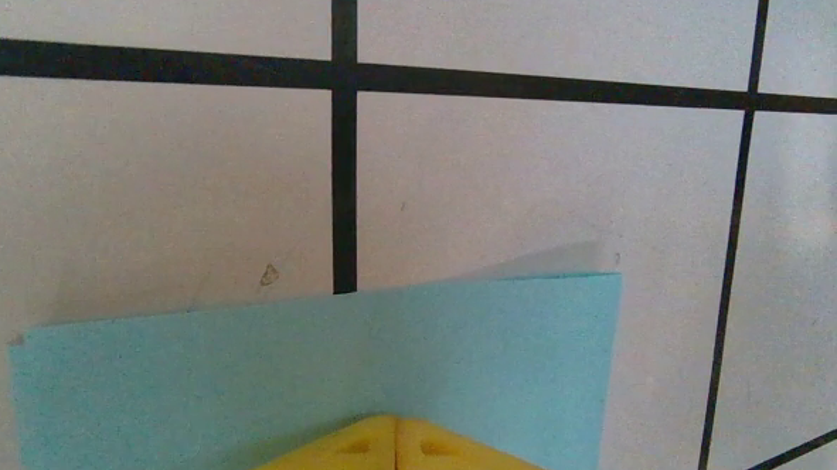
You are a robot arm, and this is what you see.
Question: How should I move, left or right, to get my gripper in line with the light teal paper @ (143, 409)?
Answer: left

